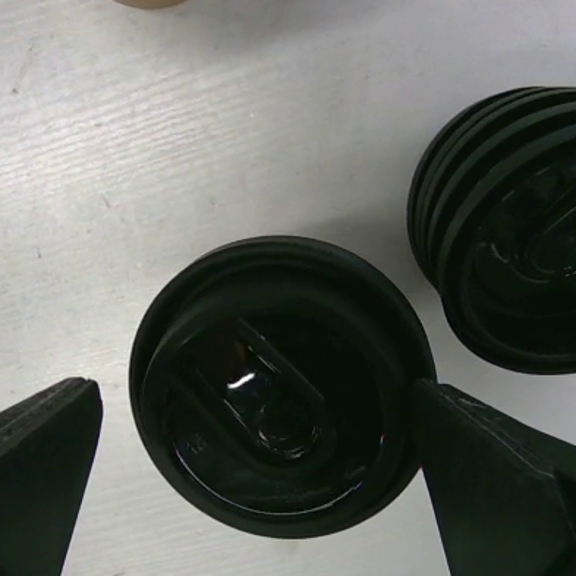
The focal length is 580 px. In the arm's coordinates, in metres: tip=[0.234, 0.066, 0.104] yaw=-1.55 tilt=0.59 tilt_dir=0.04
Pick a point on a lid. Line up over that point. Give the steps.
Lid: at (280, 352)
Going straight down, the gripper lands at: (245, 363)
Error right in the picture ≈ 0.008 m
Error up in the picture ≈ 0.011 m
Picture right, in the arm's axes = (cos(yaw), sin(yaw)) = (cos(-1.55), sin(-1.55)) = (0.021, -1.000)
Picture up, in the arm's axes = (-sin(yaw), cos(yaw)) = (1.000, 0.021)
Move = error right * picture right + error up * picture up = 0.008 * (0.021, -1.000) + 0.011 * (1.000, 0.021) = (0.011, -0.008) m
Target = tip + move = (0.234, 0.066) + (0.011, -0.008) = (0.245, 0.058) m
Distance to move = sqrt(0.011^2 + (-0.008)^2) = 0.014 m
Lined up before moving (within 0.02 m)? 0.014 < 0.02, so yes
